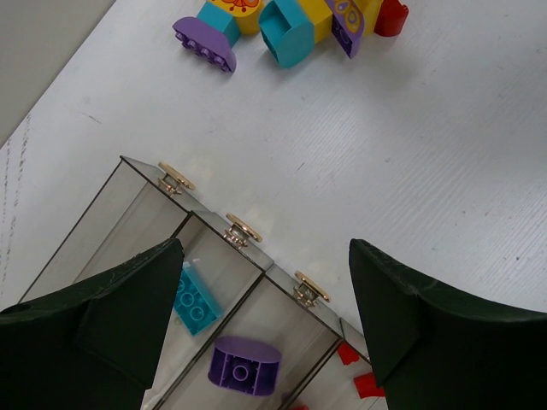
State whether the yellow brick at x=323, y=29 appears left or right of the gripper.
right

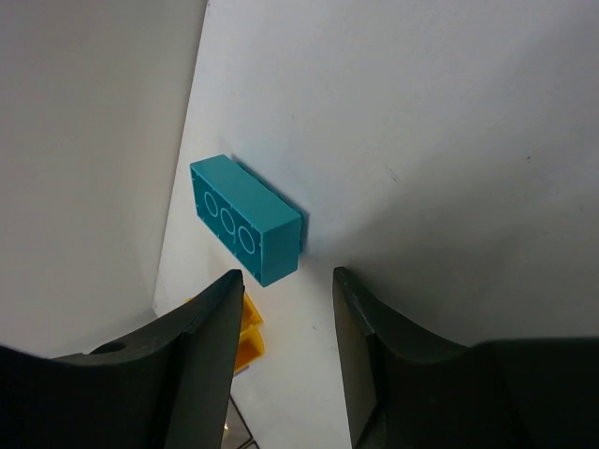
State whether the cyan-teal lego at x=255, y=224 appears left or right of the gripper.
left

